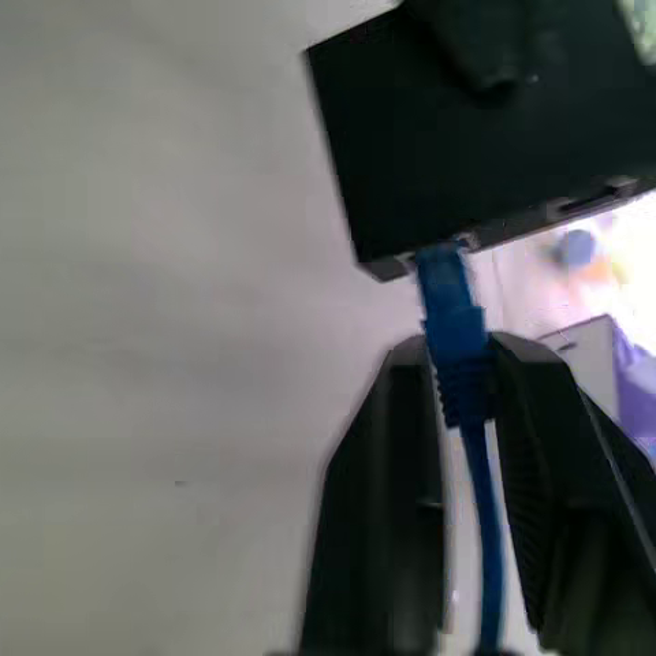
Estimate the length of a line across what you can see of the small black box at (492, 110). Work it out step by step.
Physical size ≈ 5.7 cm
Opposite edges: (333, 162), (642, 63)
Size in the image = sqrt((642 - 333)^2 + (162 - 63)^2) = 324 px
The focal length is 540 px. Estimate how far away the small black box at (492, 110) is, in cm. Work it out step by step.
Depth = focal length * physical size / size in the image = 540 * 5.7 / 324 = 9.5 cm
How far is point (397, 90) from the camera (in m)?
0.099
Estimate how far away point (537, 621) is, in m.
0.070
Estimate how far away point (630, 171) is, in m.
0.094
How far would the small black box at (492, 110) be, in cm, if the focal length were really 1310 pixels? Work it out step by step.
Depth = focal length * physical size / size in the image = 1310 * 5.7 / 324 = 23.0 cm
